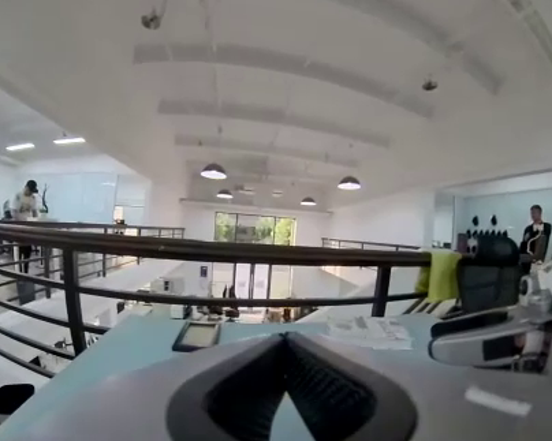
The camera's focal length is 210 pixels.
Find the distance between pixel (368, 332) and the camera. [m] Digits only.
Answer:
0.52
Find the distance between pixel (196, 116) and the camera. [m] Digits only.
Answer:
3.91
Find the distance between pixel (112, 281) and the camera. [m] Digits only.
Answer:
2.65
Find the distance between pixel (444, 309) and the camera. [m] Digits only.
Answer:
2.48
Find the distance between pixel (241, 235) and the camera. [m] Digits only.
Answer:
5.90
Find the distance between pixel (190, 68) and the camera. [m] Digits only.
Answer:
2.75
Work out how far pixel (283, 290) is from the camera's viewpoint. [m] Digits only.
Answer:
6.35
